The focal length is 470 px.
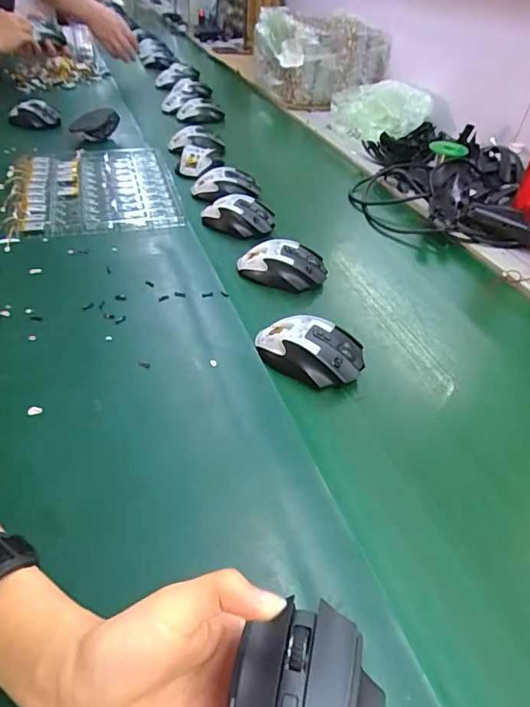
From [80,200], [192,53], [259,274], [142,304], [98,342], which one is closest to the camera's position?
[98,342]

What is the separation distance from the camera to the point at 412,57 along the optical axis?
1154 mm

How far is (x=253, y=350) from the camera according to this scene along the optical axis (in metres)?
0.509

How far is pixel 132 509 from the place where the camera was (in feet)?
1.173

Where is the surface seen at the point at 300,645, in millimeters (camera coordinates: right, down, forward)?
(17, 141, 228)

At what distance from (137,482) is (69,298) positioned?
0.895ft

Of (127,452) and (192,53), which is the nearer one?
(127,452)

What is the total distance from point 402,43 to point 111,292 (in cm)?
105.4

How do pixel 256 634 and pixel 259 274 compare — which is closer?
pixel 256 634

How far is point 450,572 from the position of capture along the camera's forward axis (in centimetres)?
36.1

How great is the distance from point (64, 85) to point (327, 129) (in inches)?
29.20

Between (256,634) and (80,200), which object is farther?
(80,200)

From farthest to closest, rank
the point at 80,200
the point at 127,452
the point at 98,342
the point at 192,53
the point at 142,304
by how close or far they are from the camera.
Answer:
the point at 192,53
the point at 80,200
the point at 142,304
the point at 98,342
the point at 127,452

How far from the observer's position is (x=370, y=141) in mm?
974

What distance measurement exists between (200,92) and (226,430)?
1.119 m

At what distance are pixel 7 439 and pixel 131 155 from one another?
65.0 cm

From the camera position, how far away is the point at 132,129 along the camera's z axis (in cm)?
103.4

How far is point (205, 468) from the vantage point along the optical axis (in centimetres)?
39.0

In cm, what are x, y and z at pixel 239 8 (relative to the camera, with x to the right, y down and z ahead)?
(-9.2, -121.8, 163.9)

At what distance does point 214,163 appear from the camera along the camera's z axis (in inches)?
32.87

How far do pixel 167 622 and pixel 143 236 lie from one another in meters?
0.566

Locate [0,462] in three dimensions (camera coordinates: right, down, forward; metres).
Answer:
(-0.215, 0.089, 0.372)

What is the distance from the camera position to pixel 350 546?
359 mm
